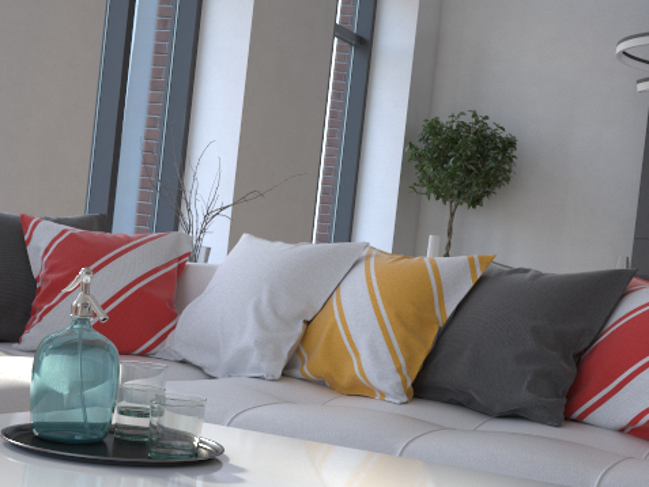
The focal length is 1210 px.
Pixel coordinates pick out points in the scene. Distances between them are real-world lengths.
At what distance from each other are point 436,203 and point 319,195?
1.00m

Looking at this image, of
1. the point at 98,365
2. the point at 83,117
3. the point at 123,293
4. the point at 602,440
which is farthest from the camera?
the point at 83,117

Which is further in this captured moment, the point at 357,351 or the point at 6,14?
the point at 6,14

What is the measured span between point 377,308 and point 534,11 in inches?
250

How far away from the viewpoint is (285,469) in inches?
69.9

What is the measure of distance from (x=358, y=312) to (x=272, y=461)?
1367 mm

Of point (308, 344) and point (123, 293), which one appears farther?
point (123, 293)

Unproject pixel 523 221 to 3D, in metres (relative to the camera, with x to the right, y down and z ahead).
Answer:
(1.48, -0.17, 8.96)

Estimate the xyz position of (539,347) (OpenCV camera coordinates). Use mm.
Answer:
(528, 256, 2934)

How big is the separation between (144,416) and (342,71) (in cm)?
728

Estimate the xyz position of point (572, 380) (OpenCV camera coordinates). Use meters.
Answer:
(0.60, 0.33, 2.91)

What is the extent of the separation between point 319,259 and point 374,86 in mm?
5848

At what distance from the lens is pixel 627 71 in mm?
8689

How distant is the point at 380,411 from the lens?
9.11 feet

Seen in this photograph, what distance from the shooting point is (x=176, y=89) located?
7.04 metres

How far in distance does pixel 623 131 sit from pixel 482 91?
1141mm

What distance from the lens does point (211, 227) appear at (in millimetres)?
6939

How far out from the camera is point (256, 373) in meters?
3.23

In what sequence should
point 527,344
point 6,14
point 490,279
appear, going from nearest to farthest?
point 527,344 → point 490,279 → point 6,14

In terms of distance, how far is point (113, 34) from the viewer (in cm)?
649

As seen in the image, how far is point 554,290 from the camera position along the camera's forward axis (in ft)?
9.97

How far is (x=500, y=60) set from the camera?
913 cm
